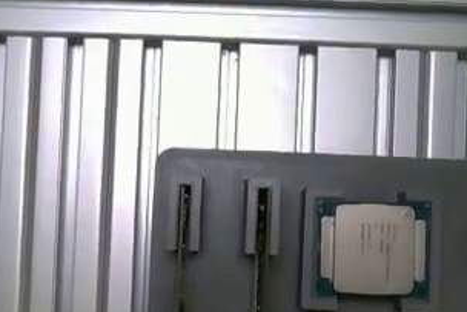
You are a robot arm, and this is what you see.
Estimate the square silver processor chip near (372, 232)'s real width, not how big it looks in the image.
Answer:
3.8 centimetres, roughly.
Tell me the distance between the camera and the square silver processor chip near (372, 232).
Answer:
About 28.1 centimetres.
